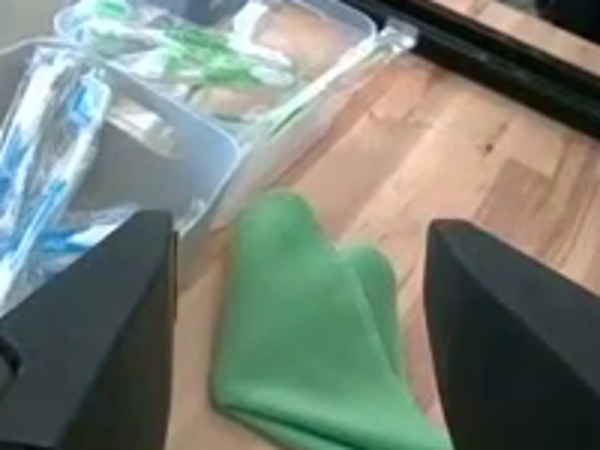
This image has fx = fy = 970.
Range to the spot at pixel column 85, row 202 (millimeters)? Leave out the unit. 517
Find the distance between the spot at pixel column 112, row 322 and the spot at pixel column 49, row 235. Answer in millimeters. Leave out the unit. 384
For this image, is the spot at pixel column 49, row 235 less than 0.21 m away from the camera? no
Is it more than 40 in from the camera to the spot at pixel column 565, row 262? no
